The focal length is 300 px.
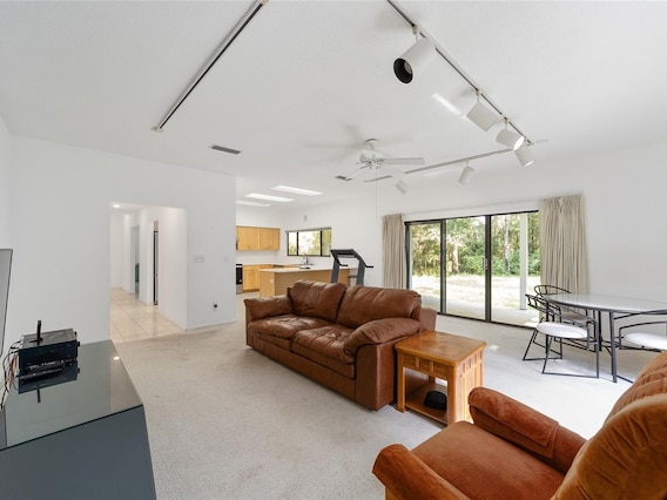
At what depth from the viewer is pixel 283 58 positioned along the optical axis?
213 centimetres

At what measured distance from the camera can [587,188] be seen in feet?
13.7

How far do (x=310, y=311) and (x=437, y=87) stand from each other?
2.80 metres

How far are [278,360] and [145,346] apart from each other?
208cm

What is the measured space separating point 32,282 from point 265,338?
2884 millimetres

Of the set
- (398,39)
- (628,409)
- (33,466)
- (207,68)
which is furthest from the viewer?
(207,68)

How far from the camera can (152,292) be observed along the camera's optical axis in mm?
7120

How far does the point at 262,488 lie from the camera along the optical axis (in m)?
1.69

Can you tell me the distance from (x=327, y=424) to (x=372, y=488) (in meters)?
0.67

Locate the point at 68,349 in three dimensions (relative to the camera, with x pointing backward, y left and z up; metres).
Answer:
(-1.95, 1.62, -0.61)

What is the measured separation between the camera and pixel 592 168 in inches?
163

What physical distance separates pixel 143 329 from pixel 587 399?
595 cm

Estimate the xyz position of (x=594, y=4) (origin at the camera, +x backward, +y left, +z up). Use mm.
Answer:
(-1588, -1422, 1336)

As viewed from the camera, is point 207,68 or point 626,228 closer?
point 207,68

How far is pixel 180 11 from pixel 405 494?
251cm

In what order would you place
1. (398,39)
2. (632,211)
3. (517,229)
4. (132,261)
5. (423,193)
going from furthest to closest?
(132,261) > (423,193) > (517,229) > (632,211) > (398,39)

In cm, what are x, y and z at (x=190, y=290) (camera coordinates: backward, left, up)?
(-502, 229, -65)

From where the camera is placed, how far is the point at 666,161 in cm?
358

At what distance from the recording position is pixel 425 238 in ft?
20.6

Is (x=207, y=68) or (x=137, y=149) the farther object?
(x=137, y=149)

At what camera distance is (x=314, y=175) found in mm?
5328

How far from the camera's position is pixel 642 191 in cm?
375

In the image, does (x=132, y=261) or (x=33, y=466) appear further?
(x=132, y=261)
